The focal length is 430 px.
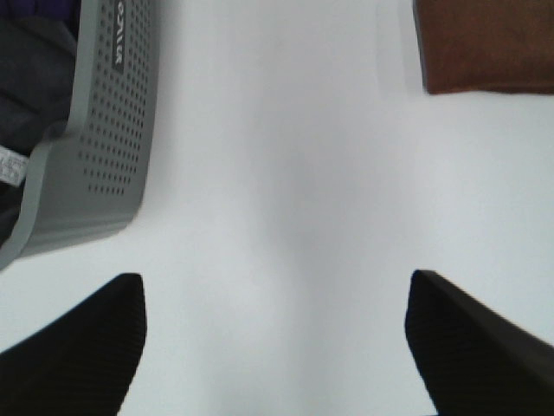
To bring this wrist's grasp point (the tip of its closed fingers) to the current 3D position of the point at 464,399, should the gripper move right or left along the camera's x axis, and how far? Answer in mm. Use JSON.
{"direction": "right", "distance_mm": 40}

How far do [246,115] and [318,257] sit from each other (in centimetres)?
15.4

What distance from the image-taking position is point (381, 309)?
403 mm

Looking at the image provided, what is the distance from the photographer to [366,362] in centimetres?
40.0

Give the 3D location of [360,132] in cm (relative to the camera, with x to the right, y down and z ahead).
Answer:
(8.2, -5.5, 41.2)

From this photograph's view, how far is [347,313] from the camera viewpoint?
0.403 meters

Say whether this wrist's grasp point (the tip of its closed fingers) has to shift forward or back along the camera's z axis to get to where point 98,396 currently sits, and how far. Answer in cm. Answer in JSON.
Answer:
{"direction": "back", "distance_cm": 2.9}

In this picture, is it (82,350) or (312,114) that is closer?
(82,350)

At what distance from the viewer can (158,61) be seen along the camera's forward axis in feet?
1.375

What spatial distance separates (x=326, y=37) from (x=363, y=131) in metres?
0.098

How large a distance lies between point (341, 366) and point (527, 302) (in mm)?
182

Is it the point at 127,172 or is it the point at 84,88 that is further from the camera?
the point at 127,172

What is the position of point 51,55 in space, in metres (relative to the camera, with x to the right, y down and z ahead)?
(-0.188, -0.112, 0.362)

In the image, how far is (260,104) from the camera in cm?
41.6

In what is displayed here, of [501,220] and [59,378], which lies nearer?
[59,378]

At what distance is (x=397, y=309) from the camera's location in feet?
1.320

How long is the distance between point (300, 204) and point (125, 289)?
0.312m

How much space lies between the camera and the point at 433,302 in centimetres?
10.4

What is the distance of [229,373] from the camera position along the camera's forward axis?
403 millimetres

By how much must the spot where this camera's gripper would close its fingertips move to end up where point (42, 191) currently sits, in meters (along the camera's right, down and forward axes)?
(-0.124, -0.031, 0.109)

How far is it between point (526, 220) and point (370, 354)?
19.1 cm

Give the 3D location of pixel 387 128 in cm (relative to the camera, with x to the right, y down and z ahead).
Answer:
(10.8, -5.8, 41.1)

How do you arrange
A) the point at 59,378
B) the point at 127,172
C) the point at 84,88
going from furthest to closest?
the point at 127,172
the point at 84,88
the point at 59,378

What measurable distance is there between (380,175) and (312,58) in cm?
13.1

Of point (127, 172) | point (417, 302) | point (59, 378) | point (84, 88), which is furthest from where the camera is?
point (127, 172)

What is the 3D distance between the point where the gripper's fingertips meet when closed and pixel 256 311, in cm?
29.8

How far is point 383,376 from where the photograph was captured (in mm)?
399
